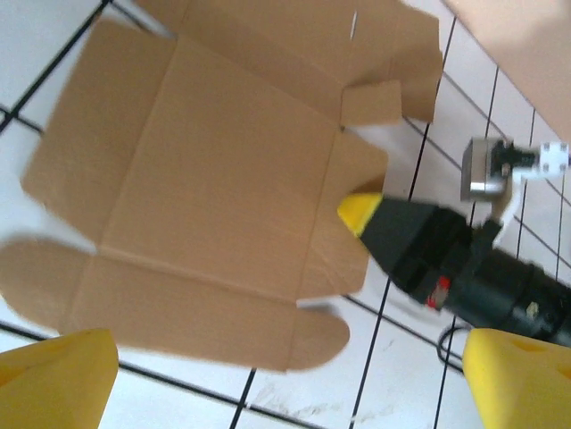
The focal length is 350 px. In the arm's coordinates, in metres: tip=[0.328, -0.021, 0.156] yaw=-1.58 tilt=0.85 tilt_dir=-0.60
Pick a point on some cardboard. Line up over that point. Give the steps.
Cardboard: pixel (197, 154)
Spot straight below the gripper: (158, 314)
Error right in the picture ≈ 0.018 m
Error up in the picture ≈ 0.108 m
Picture right, in the arm's axes = (cos(yaw), sin(yaw)) = (cos(-1.58), sin(-1.58)) = (-0.009, -1.000)
Picture up, in the arm's axes = (-sin(yaw), cos(yaw)) = (1.000, -0.009)
Move = error right · picture right + error up · picture up = 0.018 · (-0.009, -1.000) + 0.108 · (1.000, -0.009) = (0.108, -0.019) m
Target = tip + move = (0.328, -0.021) + (0.108, -0.019) = (0.436, -0.040) m
Distance to move = √(0.108² + (-0.019)²) = 0.110 m
Lined up to begin with (within 0.02 m)? 0.110 ≥ 0.02, so no
